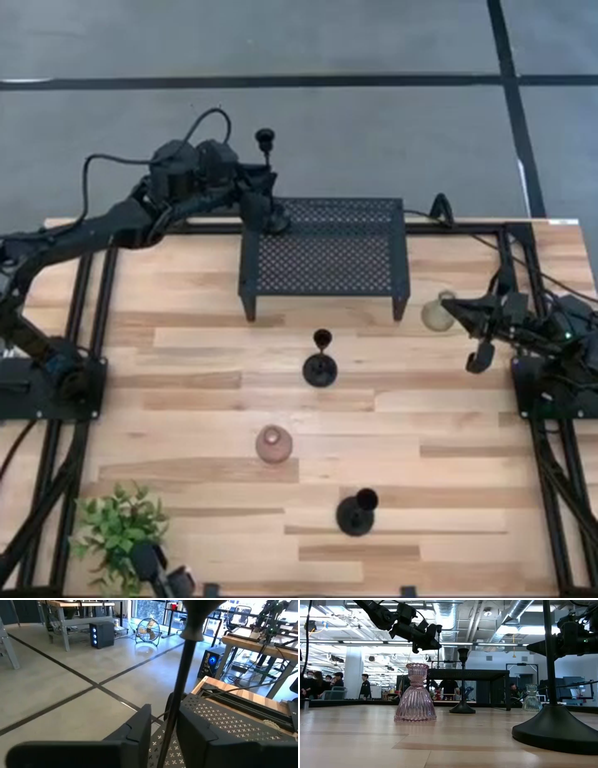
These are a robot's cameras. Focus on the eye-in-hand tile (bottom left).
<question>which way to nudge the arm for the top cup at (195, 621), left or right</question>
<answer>right</answer>
